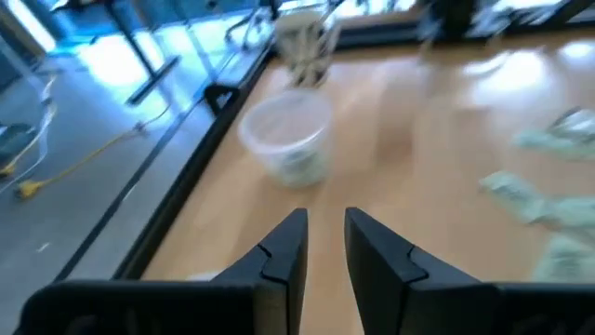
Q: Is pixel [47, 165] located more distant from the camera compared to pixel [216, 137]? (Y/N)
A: Y.
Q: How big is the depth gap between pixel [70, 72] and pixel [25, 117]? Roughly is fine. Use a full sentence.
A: In this image, pixel [70, 72] is behind pixel [25, 117] by roughly 0.7 m.
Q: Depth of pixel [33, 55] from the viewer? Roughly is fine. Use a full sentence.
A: Along the camera's viewing axis, pixel [33, 55] is 3.7 m out.
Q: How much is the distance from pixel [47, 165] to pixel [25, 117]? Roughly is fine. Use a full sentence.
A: The distance separating pixel [47, 165] and pixel [25, 117] is roughly 1.0 m.
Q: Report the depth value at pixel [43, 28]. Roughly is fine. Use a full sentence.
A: In this image, the depth of pixel [43, 28] is roughly 3.7 m.
